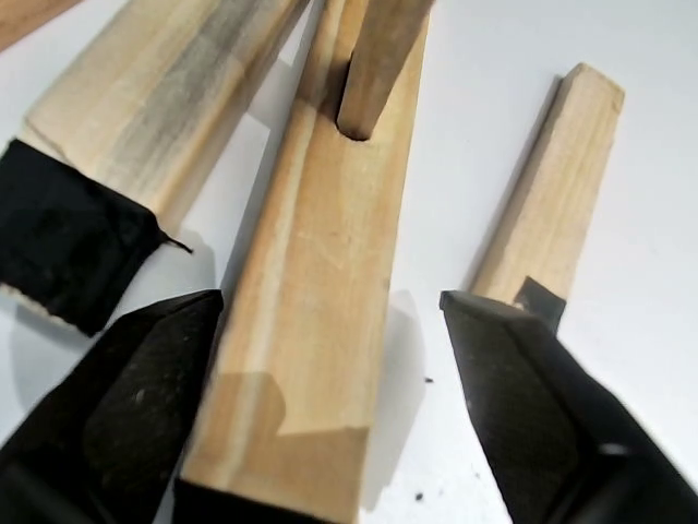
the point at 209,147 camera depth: 10.8 cm
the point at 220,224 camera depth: 11.3 cm
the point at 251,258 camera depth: 9.2 cm
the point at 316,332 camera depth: 8.9 cm
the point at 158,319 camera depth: 7.0 cm
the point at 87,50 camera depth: 9.7 cm
